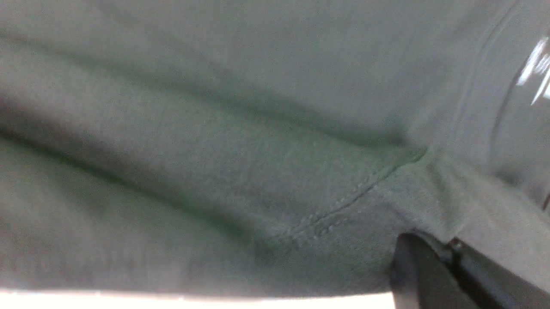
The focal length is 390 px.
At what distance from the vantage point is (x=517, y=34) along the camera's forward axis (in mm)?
192

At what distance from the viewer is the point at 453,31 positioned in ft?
0.63

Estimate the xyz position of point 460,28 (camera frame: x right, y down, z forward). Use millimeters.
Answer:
(87, -65, 192)

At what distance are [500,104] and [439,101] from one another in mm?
31

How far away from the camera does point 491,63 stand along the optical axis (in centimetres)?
19.5

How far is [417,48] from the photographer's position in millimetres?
193

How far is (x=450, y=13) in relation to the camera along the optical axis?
0.623 feet

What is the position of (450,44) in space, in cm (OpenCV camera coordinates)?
(8.2, -5.8, 19.3)

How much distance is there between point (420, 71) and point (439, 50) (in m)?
0.01

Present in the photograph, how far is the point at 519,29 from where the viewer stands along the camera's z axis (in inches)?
7.54

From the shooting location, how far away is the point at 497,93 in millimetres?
197

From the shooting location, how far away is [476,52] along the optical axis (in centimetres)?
19.4

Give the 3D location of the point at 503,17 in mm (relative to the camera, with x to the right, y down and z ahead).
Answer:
(108, -71, 191)

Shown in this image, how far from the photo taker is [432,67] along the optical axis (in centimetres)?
19.4
